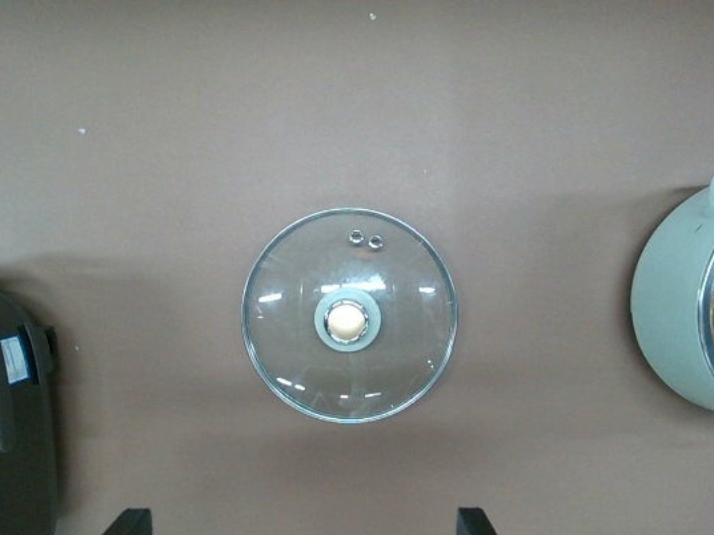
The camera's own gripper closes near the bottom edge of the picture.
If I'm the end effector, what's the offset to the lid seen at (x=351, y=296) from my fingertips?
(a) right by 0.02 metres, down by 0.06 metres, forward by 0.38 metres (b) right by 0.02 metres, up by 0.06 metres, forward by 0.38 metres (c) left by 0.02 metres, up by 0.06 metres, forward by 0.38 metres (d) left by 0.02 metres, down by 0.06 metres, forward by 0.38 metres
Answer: b
